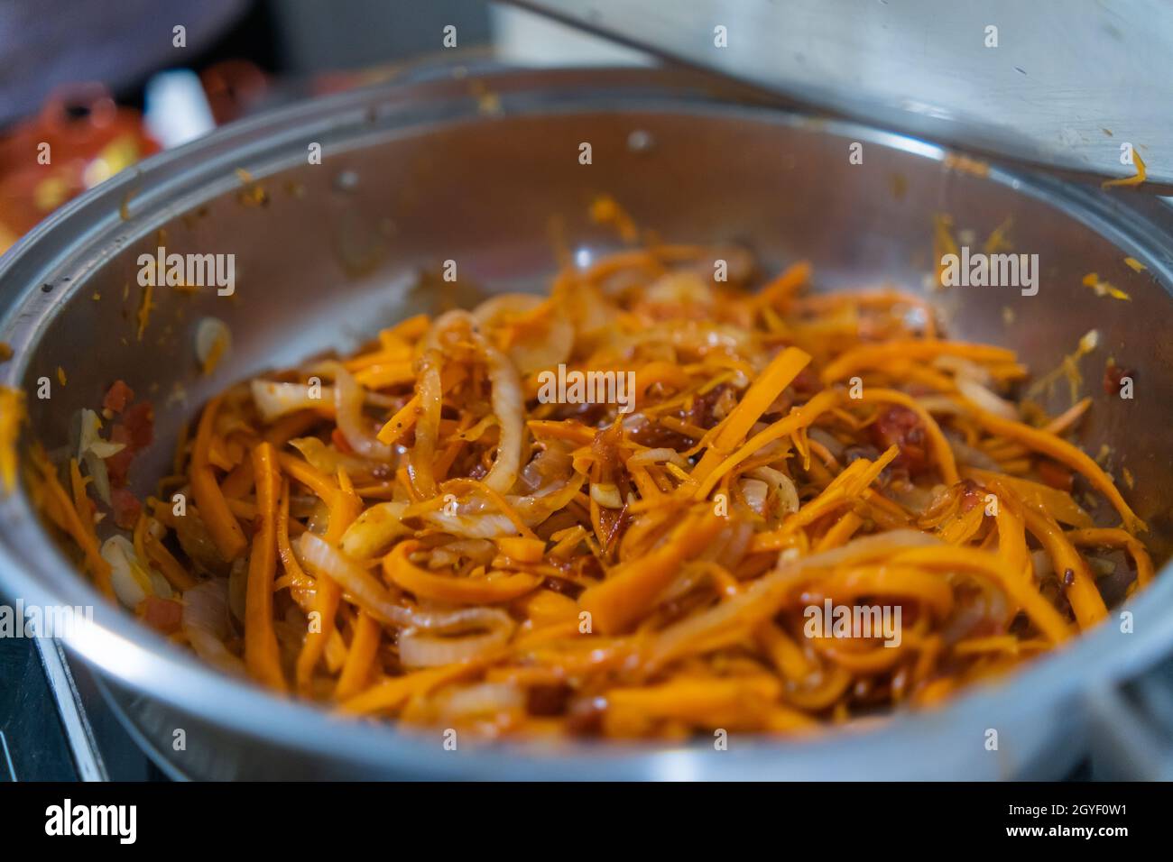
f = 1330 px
Question: Distance of the translucent onion slice at (383, 600) relative to the orange carrot strip at (263, 577)?
Answer: 31 mm.

Question: Distance from the sliced onion at (777, 591) to pixel (152, 281)?
Answer: 186 mm.

Question: please estimate depth for the translucent onion slice at (383, 600)
Answer: 289 mm.

Question: For pixel (152, 281) and pixel (784, 622), which is farther from the camera?
Answer: Pixel (152, 281).

Question: Need depth of the sliced onion at (777, 591) from the camera.
Answer: 265 mm.

Question: Farther one, pixel (678, 181) or pixel (957, 635)?
Answer: Pixel (678, 181).

